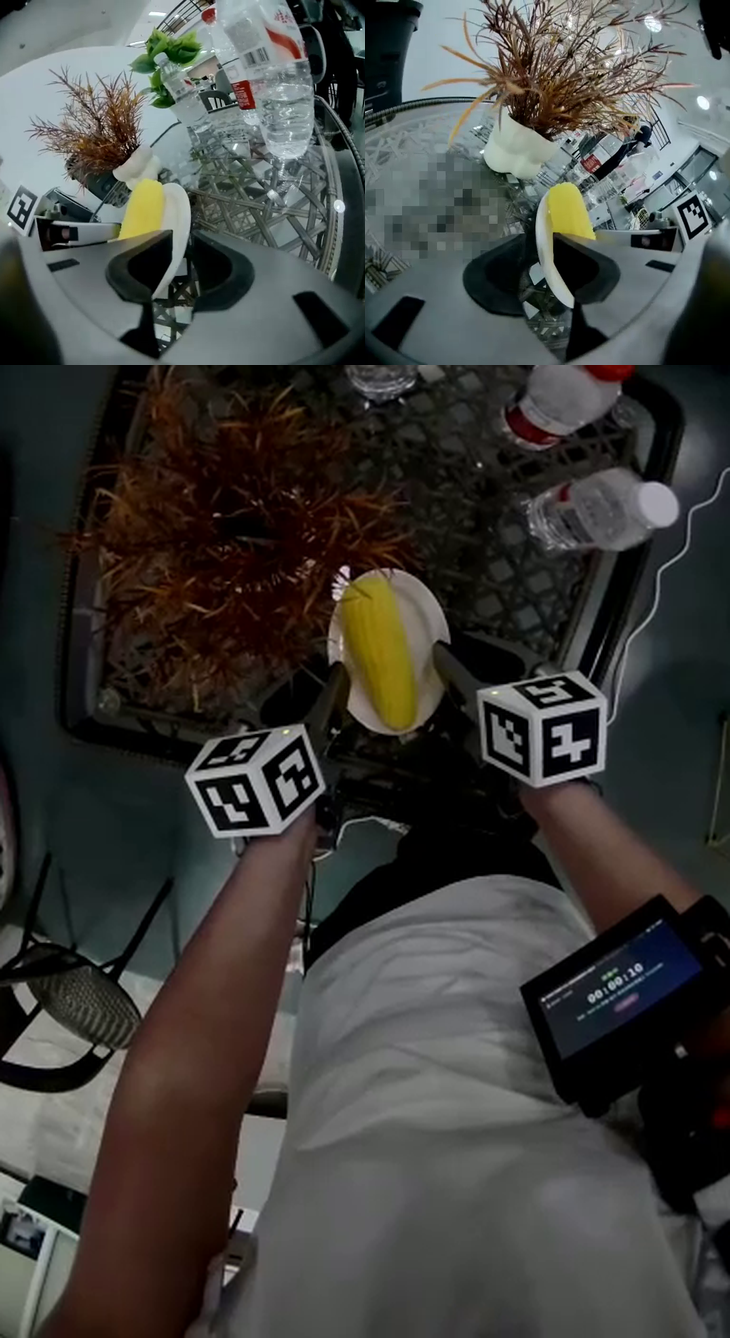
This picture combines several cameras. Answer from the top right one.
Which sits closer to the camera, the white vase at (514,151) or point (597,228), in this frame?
white vase at (514,151)
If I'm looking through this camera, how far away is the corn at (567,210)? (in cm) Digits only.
11.2
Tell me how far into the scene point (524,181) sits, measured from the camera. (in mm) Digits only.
199
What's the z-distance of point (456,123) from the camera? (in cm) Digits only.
16.3
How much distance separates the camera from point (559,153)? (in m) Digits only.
0.437
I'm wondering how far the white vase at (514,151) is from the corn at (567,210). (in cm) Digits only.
9.2
